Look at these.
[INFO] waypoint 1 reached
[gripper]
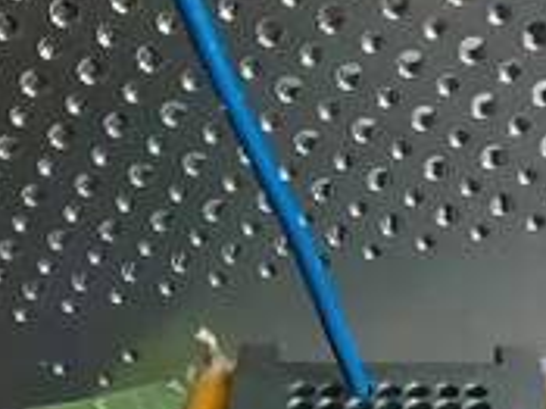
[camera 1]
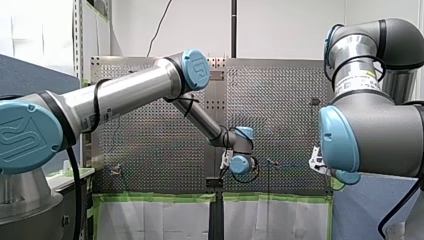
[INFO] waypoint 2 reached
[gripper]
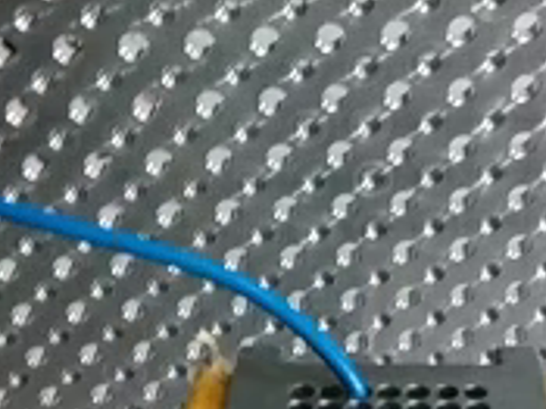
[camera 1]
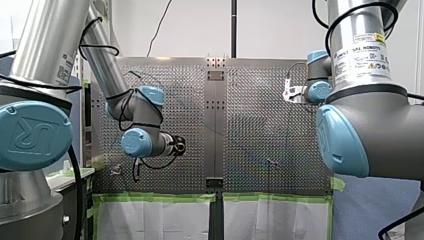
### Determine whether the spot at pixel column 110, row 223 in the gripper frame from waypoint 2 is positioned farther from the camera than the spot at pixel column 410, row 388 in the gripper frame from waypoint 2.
yes

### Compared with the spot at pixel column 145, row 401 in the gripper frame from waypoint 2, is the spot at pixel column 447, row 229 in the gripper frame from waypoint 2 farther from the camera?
no

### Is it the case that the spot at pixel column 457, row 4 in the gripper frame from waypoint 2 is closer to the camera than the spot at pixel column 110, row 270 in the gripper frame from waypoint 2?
yes

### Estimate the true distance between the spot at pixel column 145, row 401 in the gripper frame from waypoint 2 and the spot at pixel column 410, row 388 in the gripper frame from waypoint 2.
approx. 268mm

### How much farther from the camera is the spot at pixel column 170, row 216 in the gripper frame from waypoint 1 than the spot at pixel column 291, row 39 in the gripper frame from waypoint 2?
55mm

